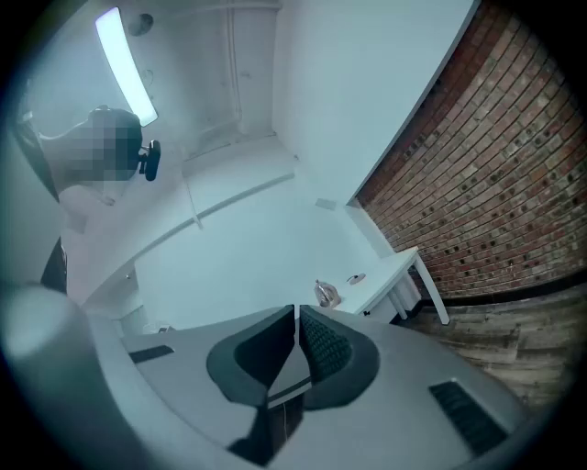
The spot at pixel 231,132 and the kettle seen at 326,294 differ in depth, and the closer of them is the kettle seen at 326,294.
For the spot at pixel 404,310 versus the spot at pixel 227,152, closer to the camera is the spot at pixel 404,310.
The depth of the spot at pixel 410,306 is 41.1 inches.
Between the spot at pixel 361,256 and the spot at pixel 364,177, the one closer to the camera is the spot at pixel 364,177.
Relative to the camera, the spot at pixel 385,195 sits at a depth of 40.1 inches.
